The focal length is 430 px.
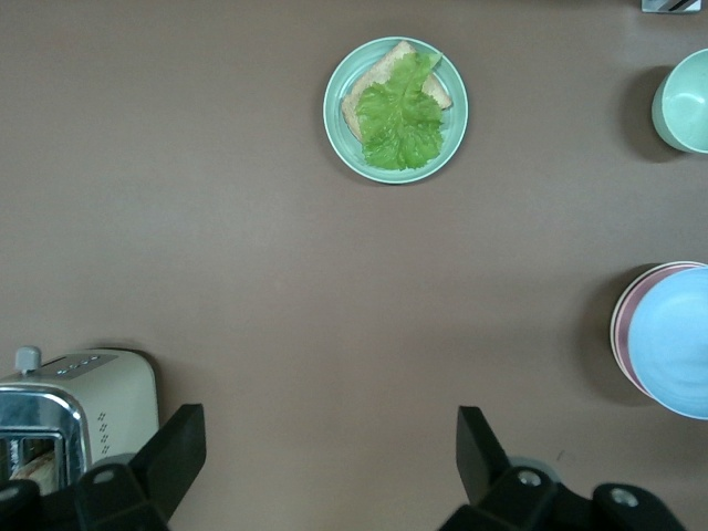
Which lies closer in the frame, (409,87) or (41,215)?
(409,87)

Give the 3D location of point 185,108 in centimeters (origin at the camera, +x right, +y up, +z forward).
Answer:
(-24.6, 23.1, 61.0)

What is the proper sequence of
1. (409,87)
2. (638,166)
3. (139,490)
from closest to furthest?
(139,490), (409,87), (638,166)

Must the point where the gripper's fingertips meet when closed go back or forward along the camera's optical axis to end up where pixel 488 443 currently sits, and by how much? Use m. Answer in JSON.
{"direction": "back", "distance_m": 0.042}

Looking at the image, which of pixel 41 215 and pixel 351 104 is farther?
pixel 41 215

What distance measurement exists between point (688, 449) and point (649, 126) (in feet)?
1.585

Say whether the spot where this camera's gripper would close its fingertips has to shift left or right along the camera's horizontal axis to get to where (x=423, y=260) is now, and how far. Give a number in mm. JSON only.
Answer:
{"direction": "right", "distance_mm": 105}

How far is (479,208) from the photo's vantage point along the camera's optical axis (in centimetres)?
61.7

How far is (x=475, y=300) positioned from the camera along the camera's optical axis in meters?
0.626

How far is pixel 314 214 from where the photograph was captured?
2.030ft

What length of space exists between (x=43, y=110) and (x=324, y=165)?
41.3 cm

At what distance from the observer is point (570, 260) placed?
2.038ft

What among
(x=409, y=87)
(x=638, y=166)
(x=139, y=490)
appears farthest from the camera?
(x=638, y=166)

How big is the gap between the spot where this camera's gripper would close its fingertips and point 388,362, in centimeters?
47.7

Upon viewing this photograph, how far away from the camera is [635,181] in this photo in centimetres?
61.2

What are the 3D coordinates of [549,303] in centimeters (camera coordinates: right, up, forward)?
(28.1, -4.9, 62.6)

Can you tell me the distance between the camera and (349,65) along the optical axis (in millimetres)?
587

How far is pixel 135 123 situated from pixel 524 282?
60.8 centimetres

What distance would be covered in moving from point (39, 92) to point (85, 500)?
717mm

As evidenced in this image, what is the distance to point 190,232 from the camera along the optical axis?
24.50 inches

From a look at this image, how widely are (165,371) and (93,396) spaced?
0.480ft

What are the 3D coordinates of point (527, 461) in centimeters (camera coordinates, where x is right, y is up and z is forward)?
(25.5, -28.8, 64.1)

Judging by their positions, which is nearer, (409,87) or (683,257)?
(409,87)

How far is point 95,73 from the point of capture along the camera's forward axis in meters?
0.607

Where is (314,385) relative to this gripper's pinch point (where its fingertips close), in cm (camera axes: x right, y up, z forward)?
(-5.3, -10.9, 47.1)

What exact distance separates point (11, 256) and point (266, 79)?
0.456m

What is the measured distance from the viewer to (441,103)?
1.888 ft
